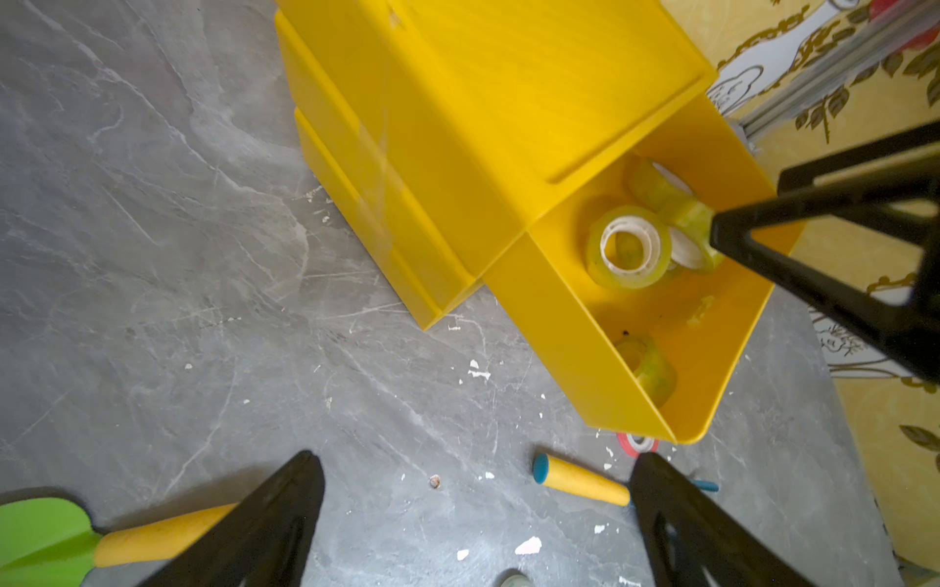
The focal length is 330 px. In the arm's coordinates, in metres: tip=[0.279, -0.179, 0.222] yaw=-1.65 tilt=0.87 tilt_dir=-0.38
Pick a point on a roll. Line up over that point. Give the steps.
Roll: pixel (644, 243)
Where the gripper would land: (390, 431)
Offset right in the picture ~ 0.129 m
Offset up in the picture ~ 0.109 m
Picture right, in the arm's axes = (cos(yaw), sin(yaw)) = (cos(-1.65), sin(-1.65)) = (-0.079, -0.997)
Picture up, in the arm's axes = (-sin(yaw), cos(yaw)) = (0.997, -0.079)
Move = offset right * picture right + offset up * picture up = 0.129 * (-0.079, -0.997) + 0.109 * (0.997, -0.079) = (0.098, -0.137) m
Target = tip + move = (0.279, -0.179) + (0.098, -0.137) = (0.377, -0.316) m
Length of the move = sqrt(0.098**2 + (-0.137)**2) = 0.168 m
Lined up before the move (within 0.02 m)? 0.168 >= 0.02, so no
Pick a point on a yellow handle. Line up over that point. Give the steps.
Yellow handle: pixel (158, 541)
Where the gripper would land: (390, 431)
Offset right in the picture ~ -0.143 m
Offset up in the picture ~ -0.057 m
Picture right, in the arm's axes = (cos(yaw), sin(yaw)) = (cos(-1.65), sin(-1.65)) = (-0.079, -0.997)
Picture up, in the arm's axes = (-sin(yaw), cos(yaw)) = (0.997, -0.079)
Move = offset right * picture right + offset up * picture up = -0.143 * (-0.079, -0.997) + (-0.057) * (0.997, -0.079) = (-0.046, 0.147) m
Target = tip + move = (0.279, -0.179) + (-0.046, 0.147) = (0.233, -0.032) m
Length of the move = sqrt((-0.046)**2 + 0.147**2) = 0.154 m
Lined up before the move (within 0.02 m)? 0.154 >= 0.02, so no
